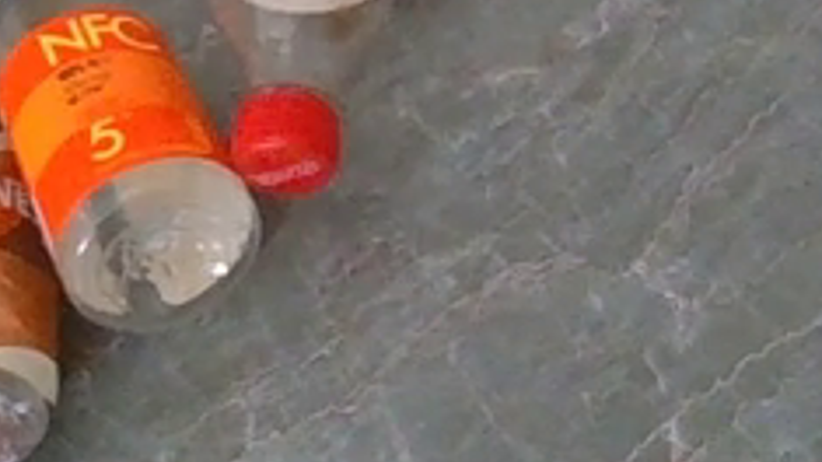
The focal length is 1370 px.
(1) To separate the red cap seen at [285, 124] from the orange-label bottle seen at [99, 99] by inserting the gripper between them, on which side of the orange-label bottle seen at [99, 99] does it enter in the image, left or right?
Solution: right
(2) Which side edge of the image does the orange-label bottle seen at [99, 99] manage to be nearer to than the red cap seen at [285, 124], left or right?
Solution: left
